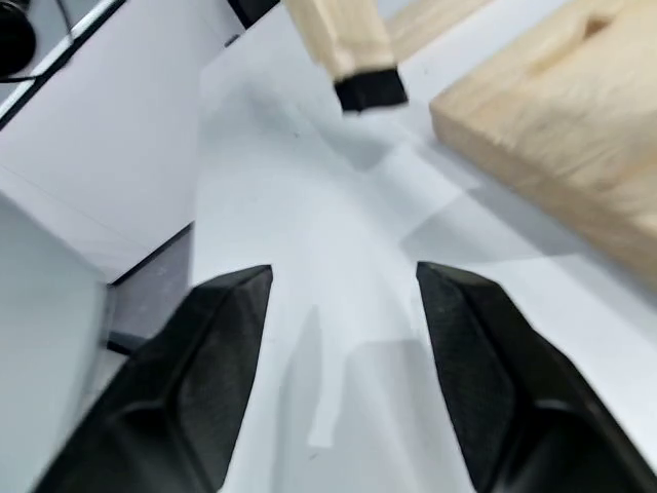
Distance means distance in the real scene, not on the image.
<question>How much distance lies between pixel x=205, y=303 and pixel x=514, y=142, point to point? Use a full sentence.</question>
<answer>Taking depth into account, pixel x=205, y=303 and pixel x=514, y=142 are 121 mm apart.</answer>
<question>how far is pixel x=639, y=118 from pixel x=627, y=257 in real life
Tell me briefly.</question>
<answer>The distance of pixel x=627, y=257 from pixel x=639, y=118 is about 48 mm.</answer>
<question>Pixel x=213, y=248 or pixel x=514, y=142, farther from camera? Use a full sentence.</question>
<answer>Looking at pixel x=213, y=248 and pixel x=514, y=142, the one further back is pixel x=213, y=248.</answer>
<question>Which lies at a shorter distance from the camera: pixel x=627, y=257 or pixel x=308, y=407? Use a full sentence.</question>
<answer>Comparing pixel x=627, y=257 with pixel x=308, y=407, the nearer to the camera is pixel x=627, y=257.</answer>
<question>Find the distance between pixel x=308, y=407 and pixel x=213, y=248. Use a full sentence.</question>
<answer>The actual distance between pixel x=308, y=407 and pixel x=213, y=248 is close to 145 mm.</answer>
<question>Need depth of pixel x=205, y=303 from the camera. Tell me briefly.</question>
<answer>The camera sees pixel x=205, y=303 at a depth of 68 mm.</answer>
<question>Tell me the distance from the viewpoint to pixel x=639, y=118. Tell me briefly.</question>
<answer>The photo places pixel x=639, y=118 at a depth of 99 mm.</answer>
